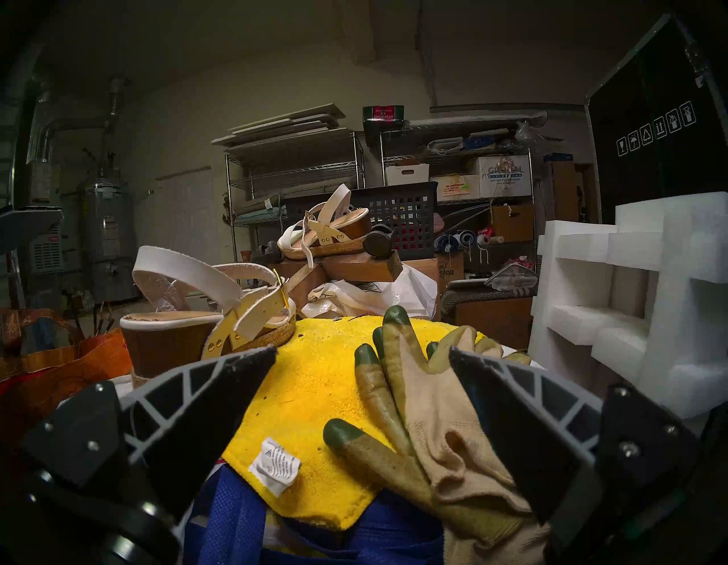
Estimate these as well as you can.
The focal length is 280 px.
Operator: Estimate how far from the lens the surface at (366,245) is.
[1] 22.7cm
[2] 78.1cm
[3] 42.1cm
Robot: [3]
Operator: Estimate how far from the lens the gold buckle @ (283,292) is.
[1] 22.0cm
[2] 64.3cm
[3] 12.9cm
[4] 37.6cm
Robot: [1]
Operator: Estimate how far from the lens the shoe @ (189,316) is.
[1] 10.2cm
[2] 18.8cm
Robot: [2]
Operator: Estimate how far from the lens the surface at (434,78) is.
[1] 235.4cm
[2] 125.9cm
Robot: [1]
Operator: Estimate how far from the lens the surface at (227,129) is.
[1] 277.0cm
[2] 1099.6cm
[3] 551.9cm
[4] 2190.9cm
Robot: [1]
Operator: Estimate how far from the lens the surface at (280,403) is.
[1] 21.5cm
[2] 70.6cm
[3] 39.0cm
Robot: [1]
